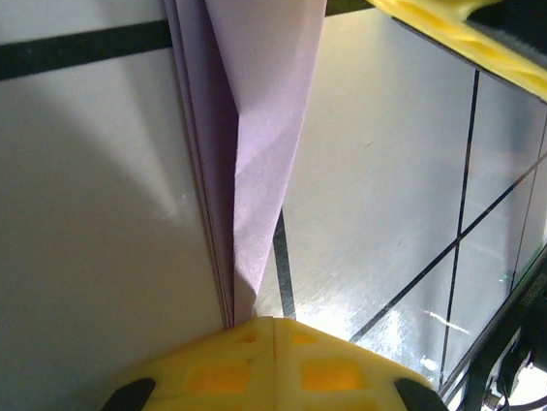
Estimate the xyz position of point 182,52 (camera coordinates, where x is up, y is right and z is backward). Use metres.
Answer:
(0.024, -0.014, -0.060)

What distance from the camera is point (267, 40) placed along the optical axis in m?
0.07

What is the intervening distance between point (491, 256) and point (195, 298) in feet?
0.63

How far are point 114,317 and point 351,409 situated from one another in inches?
1.64

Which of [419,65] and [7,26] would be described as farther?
[419,65]

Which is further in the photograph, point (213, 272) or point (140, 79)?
point (213, 272)

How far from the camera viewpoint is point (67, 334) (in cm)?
6.0

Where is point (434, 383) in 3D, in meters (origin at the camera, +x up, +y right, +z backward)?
(-0.094, 0.085, -0.206)

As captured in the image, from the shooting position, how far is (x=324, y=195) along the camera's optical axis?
96 millimetres

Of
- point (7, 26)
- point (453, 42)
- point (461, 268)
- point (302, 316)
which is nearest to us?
point (7, 26)

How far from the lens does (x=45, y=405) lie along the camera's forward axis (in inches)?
2.42

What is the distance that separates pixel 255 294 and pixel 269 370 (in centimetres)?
2.2

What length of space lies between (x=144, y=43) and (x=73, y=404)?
61 millimetres

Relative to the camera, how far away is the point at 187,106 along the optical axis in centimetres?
6.3

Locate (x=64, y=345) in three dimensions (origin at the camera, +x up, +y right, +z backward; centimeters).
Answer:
(-2.3, -3.4, -6.1)

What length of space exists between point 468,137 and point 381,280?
0.214 ft

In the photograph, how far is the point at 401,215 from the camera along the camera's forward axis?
12.6 centimetres

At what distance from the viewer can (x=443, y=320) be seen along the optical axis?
0.612 ft

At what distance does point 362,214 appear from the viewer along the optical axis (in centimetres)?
11.0

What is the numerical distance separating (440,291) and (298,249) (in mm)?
106

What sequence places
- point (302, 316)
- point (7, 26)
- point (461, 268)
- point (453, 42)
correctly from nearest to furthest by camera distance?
1. point (7, 26)
2. point (453, 42)
3. point (302, 316)
4. point (461, 268)

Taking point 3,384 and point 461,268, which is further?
point 461,268

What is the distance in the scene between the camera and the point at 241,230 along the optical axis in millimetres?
79
